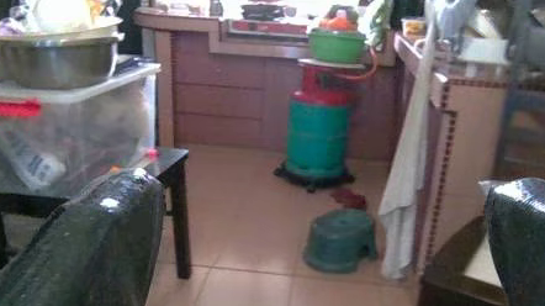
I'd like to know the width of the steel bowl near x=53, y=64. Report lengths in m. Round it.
0.10 m
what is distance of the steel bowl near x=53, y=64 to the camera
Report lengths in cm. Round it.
103 cm
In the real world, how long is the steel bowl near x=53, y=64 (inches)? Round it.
9 in
